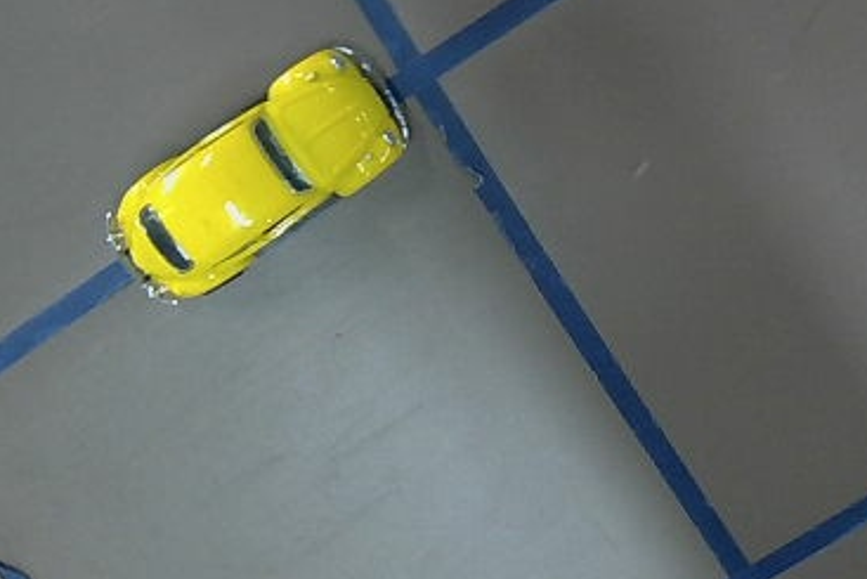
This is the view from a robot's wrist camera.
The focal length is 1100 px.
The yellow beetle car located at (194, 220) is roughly 39 mm across.
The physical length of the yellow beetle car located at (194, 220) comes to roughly 106 mm.
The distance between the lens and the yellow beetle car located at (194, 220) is 355 mm.
